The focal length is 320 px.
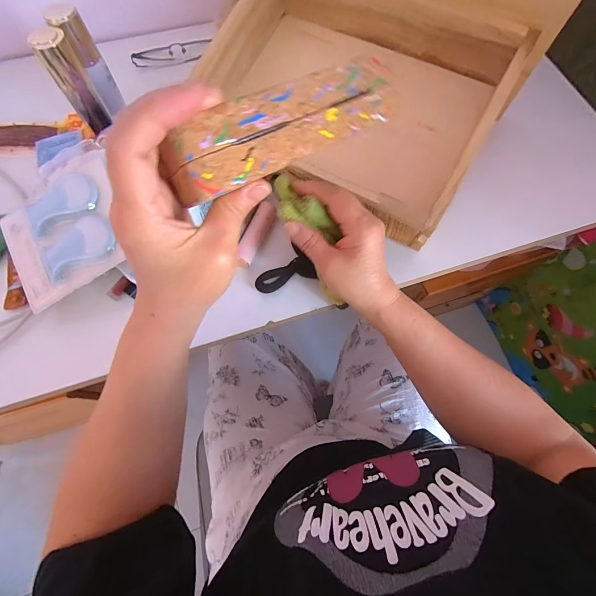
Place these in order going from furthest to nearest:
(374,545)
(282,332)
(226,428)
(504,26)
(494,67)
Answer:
(282,332), (226,428), (494,67), (504,26), (374,545)

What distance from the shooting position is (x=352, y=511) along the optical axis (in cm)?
22.7

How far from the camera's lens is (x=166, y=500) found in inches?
10.05

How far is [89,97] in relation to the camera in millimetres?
377

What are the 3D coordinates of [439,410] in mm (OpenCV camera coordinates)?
(139, 111, 315)

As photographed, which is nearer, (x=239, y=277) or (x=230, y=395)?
(x=239, y=277)

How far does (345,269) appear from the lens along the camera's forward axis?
28.3 centimetres

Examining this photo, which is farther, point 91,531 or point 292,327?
point 292,327

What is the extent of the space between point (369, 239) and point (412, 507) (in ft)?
0.670

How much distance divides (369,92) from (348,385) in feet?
1.510

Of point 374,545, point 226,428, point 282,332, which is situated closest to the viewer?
point 374,545

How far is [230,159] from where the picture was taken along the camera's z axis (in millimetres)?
173

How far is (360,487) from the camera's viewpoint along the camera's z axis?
0.244m

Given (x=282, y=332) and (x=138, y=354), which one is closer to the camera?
(x=138, y=354)

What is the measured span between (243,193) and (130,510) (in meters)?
0.230

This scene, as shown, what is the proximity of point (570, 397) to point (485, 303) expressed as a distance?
0.339 metres

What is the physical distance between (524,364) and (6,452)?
5.132 ft

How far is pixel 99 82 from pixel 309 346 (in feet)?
2.698

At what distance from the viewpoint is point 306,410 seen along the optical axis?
551 mm

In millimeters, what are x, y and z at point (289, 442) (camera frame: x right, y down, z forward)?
(-13, 212, 470)

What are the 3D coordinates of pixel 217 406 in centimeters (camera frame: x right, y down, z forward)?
(-13.6, 18.3, 54.0)

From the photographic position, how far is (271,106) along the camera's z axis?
17.9 centimetres

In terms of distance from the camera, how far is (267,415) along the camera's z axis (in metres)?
0.519
